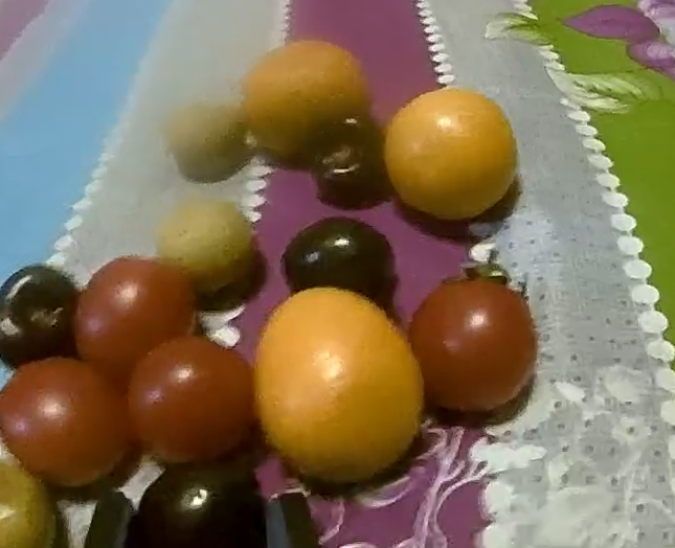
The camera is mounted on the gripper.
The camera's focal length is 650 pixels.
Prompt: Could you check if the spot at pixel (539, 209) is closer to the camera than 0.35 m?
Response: yes

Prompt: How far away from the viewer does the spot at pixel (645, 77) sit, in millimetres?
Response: about 228 mm

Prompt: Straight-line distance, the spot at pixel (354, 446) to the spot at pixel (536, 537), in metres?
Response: about 0.042 m

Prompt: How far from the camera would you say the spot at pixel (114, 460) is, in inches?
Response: about 4.9 in

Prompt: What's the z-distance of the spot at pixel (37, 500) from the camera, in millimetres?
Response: about 113 mm

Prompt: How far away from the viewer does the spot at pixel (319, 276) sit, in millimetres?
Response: about 147 mm

